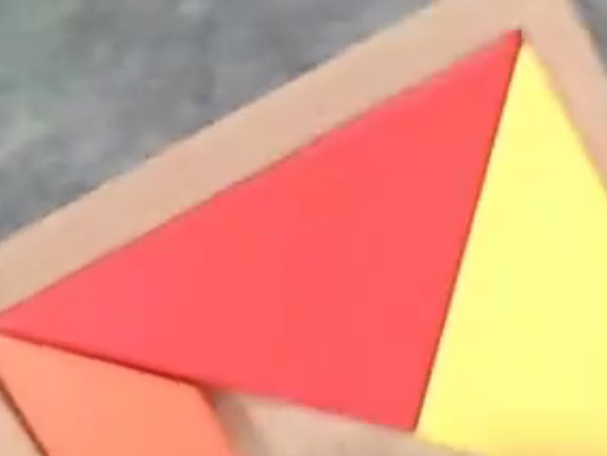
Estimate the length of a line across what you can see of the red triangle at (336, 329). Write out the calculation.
Physical size ≈ 4.6 cm
Edges: (254, 178), (388, 424)
Apparent size = √((388 - 254)² + (424 - 178)²) = 280 px
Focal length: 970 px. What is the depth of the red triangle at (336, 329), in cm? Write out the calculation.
Depth = focal length × physical size / apparent size = 970 × 4.6 / 280 = 15.9 cm
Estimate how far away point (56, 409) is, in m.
0.158
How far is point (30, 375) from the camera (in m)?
0.157
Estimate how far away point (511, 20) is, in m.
0.162
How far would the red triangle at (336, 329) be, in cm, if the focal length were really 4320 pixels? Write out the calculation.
Depth = focal length × physical size / apparent size = 4320 × 4.6 / 280 = 71.0 cm
